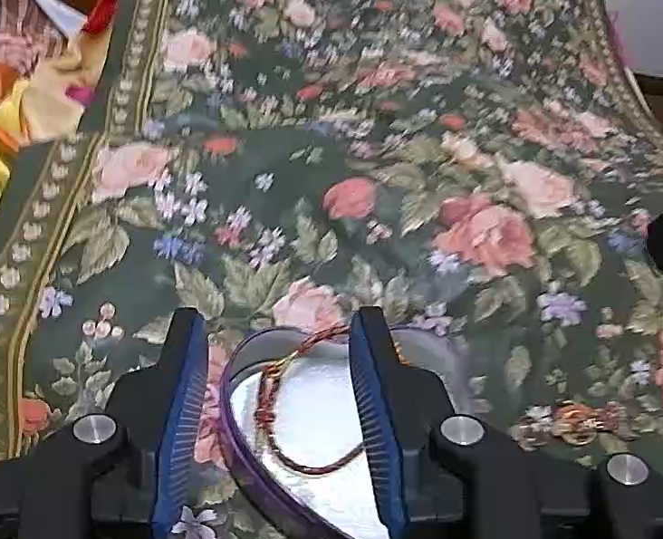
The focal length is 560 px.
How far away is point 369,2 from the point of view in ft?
1.998

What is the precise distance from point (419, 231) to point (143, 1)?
1.376ft

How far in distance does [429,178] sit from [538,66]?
47.6 centimetres

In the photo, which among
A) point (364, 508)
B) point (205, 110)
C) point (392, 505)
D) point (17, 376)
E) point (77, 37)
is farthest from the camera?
point (77, 37)

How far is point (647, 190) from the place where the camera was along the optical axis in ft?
1.218

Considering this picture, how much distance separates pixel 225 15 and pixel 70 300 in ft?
1.302

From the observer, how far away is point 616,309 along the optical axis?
29.0 cm

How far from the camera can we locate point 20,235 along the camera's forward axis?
27.6 centimetres

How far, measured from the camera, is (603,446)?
25.1cm

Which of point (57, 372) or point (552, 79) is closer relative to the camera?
point (57, 372)

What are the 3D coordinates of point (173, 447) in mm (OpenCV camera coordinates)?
(-24, 28, 82)

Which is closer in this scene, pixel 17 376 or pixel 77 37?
pixel 17 376

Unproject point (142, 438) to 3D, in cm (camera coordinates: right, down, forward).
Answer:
(-2.9, 2.7, 8.1)

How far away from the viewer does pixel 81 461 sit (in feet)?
0.237

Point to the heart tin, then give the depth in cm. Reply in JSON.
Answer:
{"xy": [280, 498], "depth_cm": 18.6}

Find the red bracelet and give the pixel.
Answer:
[307, 417]

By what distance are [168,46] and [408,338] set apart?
1.293ft

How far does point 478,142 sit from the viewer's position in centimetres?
35.8

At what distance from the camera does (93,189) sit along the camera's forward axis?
29.8 cm
